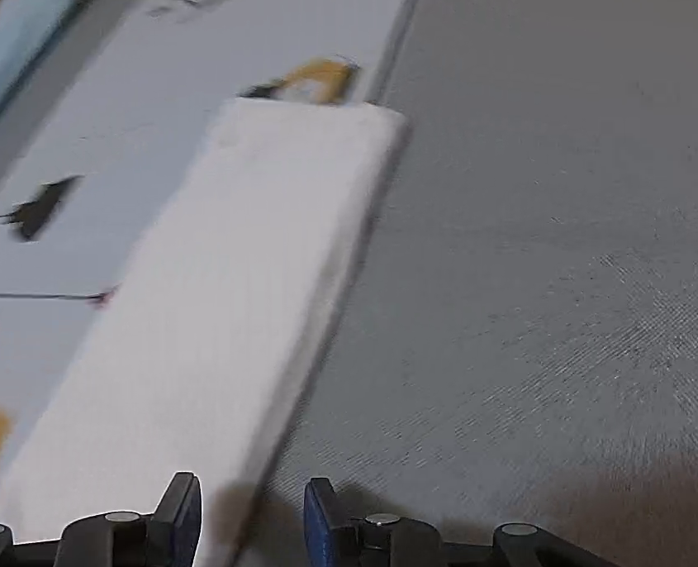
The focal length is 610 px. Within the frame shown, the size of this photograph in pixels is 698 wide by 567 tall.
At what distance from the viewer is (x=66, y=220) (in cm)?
34.2

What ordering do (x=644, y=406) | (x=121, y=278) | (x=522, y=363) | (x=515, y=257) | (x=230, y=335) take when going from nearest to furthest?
(x=644, y=406)
(x=522, y=363)
(x=515, y=257)
(x=230, y=335)
(x=121, y=278)

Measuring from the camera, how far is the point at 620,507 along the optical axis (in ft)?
0.47

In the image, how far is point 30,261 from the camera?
332mm

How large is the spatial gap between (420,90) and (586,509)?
201mm

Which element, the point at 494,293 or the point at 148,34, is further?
the point at 148,34

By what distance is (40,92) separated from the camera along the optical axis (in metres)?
0.52

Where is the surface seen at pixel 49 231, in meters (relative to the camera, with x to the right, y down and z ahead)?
(-0.180, -0.035, 0.343)

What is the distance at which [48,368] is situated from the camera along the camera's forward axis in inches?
10.46

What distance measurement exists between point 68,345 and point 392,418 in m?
0.17

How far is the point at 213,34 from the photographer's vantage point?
41.8cm

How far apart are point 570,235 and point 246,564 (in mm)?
149

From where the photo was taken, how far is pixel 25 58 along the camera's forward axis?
577mm

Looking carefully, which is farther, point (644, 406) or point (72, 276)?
point (72, 276)

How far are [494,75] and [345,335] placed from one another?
144 mm

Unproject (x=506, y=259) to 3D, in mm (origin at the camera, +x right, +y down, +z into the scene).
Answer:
(53, -8, 204)

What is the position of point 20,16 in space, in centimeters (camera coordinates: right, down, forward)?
(-37.4, -33.1, 61.1)

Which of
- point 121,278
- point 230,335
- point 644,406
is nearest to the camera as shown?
point 644,406

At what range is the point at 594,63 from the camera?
24.8 centimetres

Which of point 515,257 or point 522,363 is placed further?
point 515,257

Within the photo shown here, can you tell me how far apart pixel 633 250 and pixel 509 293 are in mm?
45

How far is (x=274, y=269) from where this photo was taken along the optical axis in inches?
9.60

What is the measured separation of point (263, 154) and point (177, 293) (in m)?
0.08
